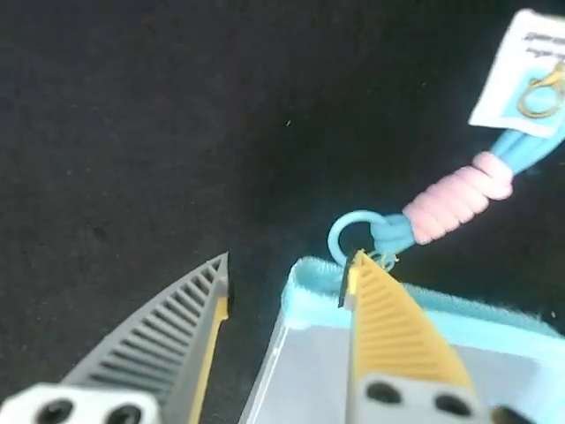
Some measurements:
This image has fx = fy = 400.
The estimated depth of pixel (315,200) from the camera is 0.136m.
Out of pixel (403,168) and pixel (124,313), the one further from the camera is pixel (124,313).
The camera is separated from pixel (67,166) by 0.131m.
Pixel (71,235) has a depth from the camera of 0.141m.
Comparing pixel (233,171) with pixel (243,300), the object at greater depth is pixel (243,300).
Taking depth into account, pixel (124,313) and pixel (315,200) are 0.085m apart.
